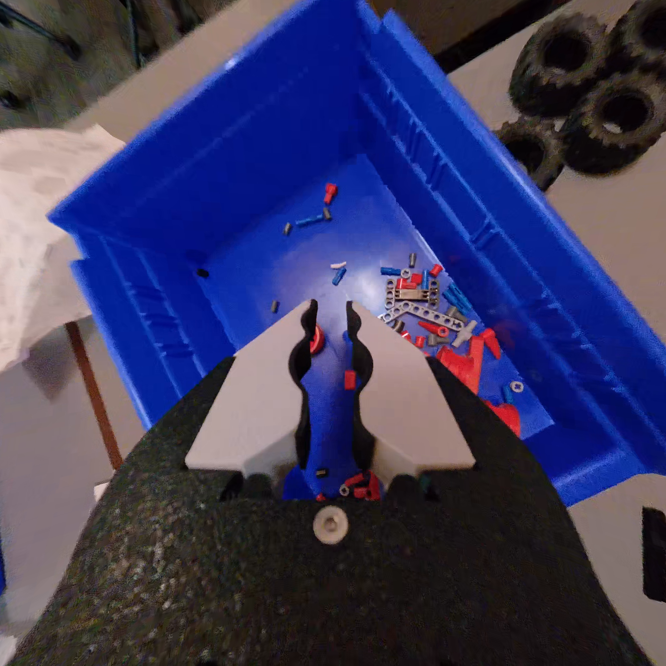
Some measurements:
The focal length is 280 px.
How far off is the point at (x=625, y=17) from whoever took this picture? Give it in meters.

0.183

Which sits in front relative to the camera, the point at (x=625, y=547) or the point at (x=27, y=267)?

point at (x=625, y=547)

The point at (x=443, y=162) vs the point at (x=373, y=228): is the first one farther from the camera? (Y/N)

N.

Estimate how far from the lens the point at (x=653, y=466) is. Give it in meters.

0.137

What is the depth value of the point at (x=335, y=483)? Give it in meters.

0.223

